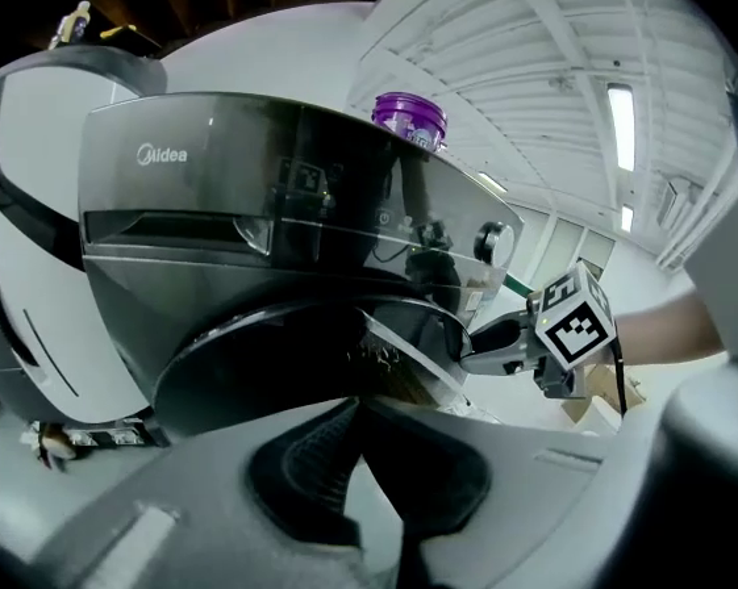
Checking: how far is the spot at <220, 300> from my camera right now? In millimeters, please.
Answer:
152
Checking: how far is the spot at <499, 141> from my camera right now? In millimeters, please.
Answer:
2641
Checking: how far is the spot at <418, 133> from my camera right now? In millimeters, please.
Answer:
324
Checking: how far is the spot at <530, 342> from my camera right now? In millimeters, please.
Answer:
187
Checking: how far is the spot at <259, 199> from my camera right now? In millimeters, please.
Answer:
131
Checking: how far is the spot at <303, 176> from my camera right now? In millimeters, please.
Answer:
136
